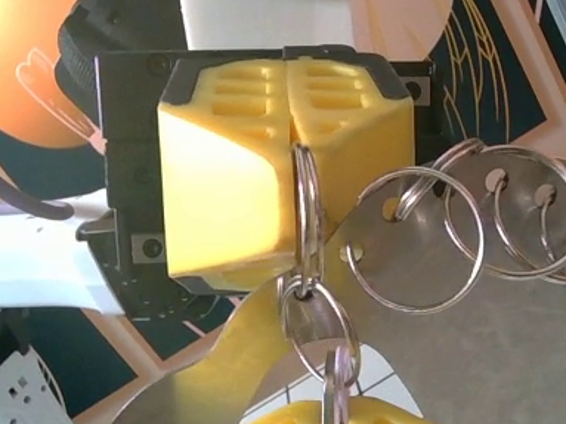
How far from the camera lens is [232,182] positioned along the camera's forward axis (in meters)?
0.10

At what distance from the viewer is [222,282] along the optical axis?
117 mm

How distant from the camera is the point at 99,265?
0.30m

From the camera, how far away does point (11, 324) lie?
465 mm

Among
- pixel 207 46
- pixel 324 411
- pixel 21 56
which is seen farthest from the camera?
pixel 21 56

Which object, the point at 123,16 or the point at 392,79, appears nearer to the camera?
the point at 392,79

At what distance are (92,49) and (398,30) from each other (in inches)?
23.69

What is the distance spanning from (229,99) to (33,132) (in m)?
0.72

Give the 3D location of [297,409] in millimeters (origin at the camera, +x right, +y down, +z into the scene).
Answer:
(2, 29, 85)

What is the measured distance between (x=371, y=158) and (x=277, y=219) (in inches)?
0.86

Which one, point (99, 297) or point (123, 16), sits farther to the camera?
point (99, 297)

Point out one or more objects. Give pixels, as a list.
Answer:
- grey metal plate [516, 374]
- small ring [319, 308]
- key [336, 386]

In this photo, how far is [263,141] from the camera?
0.10 meters

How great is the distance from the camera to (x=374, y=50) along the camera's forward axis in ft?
2.52

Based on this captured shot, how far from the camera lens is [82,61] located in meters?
0.24

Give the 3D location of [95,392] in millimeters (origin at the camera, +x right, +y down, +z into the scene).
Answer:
(-274, 265, 870)

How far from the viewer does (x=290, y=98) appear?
0.12m

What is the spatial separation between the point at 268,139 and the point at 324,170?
1.2 cm
